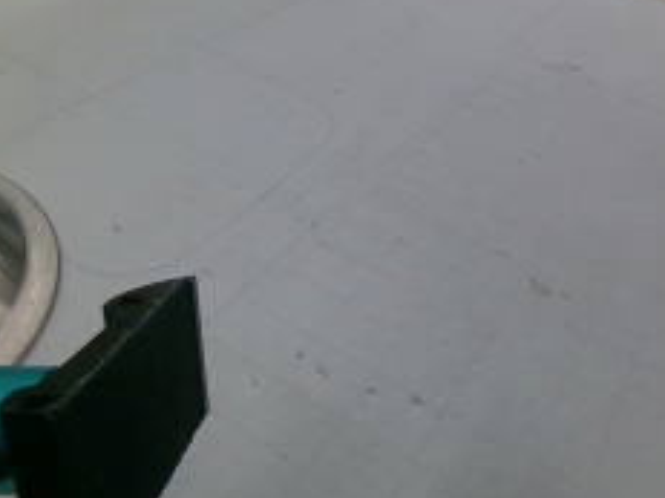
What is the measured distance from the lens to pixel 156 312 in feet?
0.301

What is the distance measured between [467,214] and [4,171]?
0.181 meters

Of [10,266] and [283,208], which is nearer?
[10,266]

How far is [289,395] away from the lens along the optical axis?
0.615ft

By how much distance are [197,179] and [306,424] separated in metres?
0.120

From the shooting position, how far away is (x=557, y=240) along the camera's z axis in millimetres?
253

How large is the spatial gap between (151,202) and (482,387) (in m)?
0.141

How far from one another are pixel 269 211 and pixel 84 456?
0.181m

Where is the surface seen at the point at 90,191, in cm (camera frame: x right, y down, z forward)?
(-9.1, -2.1, 24.7)

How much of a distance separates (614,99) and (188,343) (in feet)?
1.068

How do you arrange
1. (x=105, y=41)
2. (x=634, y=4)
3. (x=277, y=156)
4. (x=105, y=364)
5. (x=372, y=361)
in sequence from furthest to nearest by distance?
(x=634, y=4)
(x=105, y=41)
(x=277, y=156)
(x=372, y=361)
(x=105, y=364)

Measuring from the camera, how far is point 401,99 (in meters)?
0.323

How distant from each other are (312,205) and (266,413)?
9.7cm

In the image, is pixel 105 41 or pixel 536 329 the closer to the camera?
pixel 536 329

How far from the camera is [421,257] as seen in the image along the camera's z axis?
0.779ft

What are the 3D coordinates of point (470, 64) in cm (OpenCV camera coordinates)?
(8.0, -10.6, 36.1)

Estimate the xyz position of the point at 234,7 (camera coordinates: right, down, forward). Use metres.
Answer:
(-0.056, -0.141, 0.378)

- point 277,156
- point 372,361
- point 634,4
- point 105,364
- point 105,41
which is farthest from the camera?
point 634,4

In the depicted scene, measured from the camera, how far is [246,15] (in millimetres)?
372

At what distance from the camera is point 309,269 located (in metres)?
0.227

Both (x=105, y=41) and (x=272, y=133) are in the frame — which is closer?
(x=272, y=133)

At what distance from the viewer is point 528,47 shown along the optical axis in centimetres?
38.8

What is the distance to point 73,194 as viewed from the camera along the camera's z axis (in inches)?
9.65
